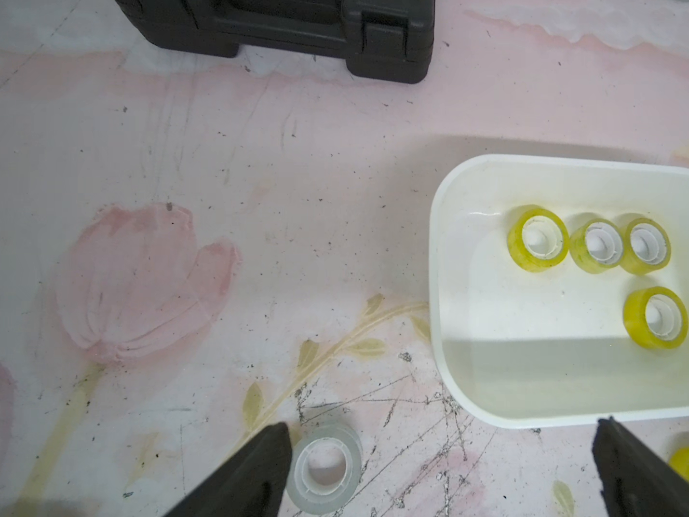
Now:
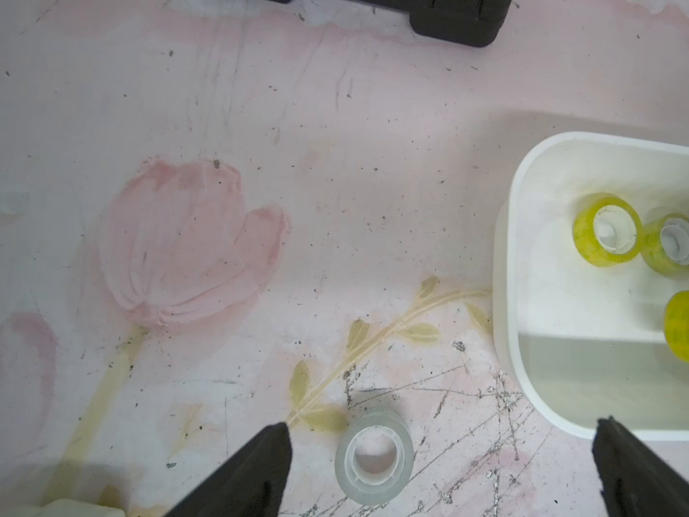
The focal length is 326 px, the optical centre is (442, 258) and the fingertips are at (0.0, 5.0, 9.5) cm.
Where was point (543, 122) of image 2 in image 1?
[476, 145]
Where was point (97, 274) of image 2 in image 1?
[54, 318]
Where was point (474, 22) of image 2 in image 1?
[402, 63]
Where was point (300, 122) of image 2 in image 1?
[247, 162]
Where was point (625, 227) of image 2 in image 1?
[553, 234]
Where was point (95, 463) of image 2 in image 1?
[52, 499]
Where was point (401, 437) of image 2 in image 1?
[349, 447]
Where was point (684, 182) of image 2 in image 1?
[602, 190]
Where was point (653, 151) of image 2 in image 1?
[564, 166]
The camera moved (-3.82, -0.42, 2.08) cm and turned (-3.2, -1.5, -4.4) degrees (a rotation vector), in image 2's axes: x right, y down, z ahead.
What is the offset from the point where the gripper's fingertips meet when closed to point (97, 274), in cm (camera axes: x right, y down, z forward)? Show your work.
In image 1: (54, 318)
Lens distortion: small, but non-square pixels can throw off triangulation
Depth by eye: about 20.2 cm
Right of the camera: about -21.5 cm
Down from the camera: about 0.9 cm
Offset = (right, down, depth) - fingertips = (-21.5, 0.9, 20.2) - (0.0, 5.0, 9.5) = (-21.5, -4.1, 10.7) cm
Between the fingers? no
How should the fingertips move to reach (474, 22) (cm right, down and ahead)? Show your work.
In image 1: (402, 63)
Lens distortion: small
Without the rotation = (402, 63) rotated by (3.2, 1.5, 4.4) degrees = (426, 36)
Parallax in x = 426 - 474 = -48 px
Pixels from centre = 426 - 442 = -16 px
Depth = (focal length * move right - pixels from centre * move ahead) / parallax = (326 * (-3.82) - (-16) * 2.08) / (-48) = (-1245.32 - (-33.28)) / (-48) = -1212.04 / (-48) = 25.3 cm
Right of the camera: about 2.5 cm
Down from the camera: about -17.1 cm
Offset = (right, down, depth) - fingertips = (2.5, -17.1, 25.3) - (0.0, 5.0, 9.5) = (2.5, -22.1, 15.8) cm
Between the fingers? no
